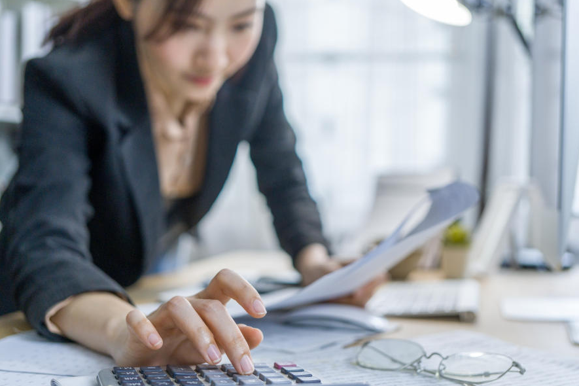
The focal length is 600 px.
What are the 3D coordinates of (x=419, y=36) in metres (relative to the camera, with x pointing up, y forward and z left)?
(0.64, 2.47, -0.53)

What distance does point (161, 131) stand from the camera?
1.09 meters

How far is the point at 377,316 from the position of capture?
0.77 meters

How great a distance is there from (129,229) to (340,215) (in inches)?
64.9

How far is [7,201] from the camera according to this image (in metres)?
0.85

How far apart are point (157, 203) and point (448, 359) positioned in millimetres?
618

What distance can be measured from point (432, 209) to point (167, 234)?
0.67 m

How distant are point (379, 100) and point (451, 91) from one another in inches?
11.6

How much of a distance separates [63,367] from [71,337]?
9 cm

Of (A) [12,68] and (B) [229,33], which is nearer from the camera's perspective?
(B) [229,33]

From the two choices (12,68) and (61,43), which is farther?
(12,68)

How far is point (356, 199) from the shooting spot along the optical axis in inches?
102

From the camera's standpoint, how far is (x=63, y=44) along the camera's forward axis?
95cm

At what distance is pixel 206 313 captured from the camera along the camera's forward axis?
50 centimetres

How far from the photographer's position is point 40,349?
2.01 feet

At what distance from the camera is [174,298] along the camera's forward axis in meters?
0.50

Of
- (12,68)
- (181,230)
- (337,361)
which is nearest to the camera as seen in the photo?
(337,361)

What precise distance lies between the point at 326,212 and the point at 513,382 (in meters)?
2.08

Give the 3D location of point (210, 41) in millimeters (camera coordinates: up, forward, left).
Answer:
(227, 895, 118)

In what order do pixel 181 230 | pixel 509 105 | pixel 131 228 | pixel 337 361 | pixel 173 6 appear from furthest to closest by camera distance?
pixel 509 105, pixel 181 230, pixel 131 228, pixel 173 6, pixel 337 361

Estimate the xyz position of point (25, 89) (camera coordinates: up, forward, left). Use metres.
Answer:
(0.15, 0.83, 0.37)

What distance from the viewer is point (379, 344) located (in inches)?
23.3

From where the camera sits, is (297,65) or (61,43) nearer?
(61,43)
